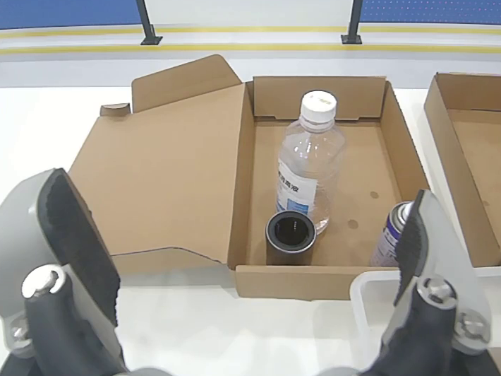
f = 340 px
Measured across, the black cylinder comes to 5.0 cm.
